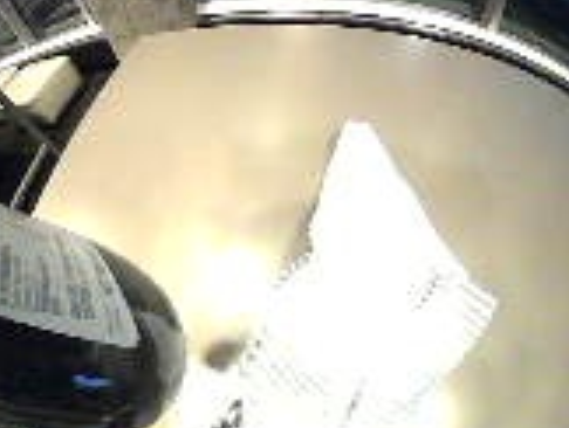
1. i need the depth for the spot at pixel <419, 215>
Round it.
That's 34 cm.
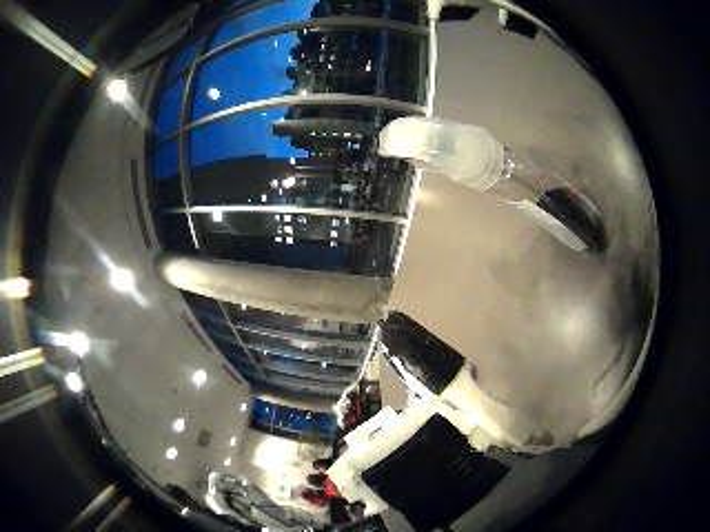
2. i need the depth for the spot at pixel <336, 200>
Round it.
That's 608 cm.
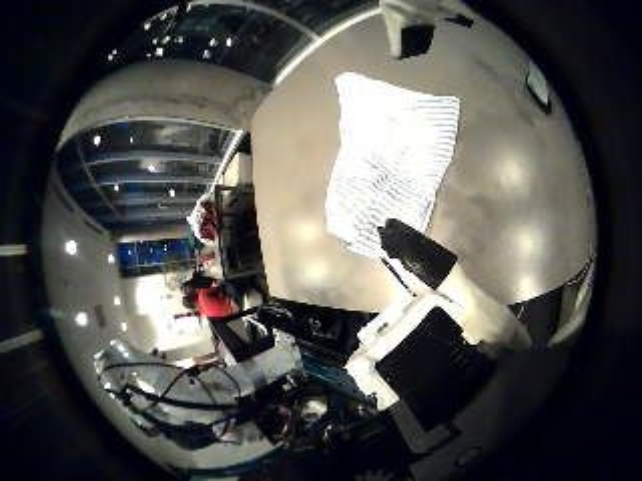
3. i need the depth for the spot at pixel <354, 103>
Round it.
That's 28 cm.
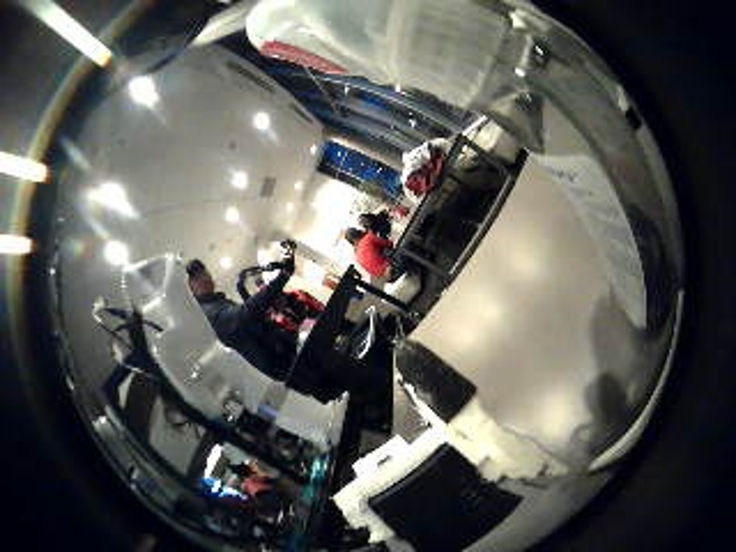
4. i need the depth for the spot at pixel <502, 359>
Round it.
That's 14 cm.
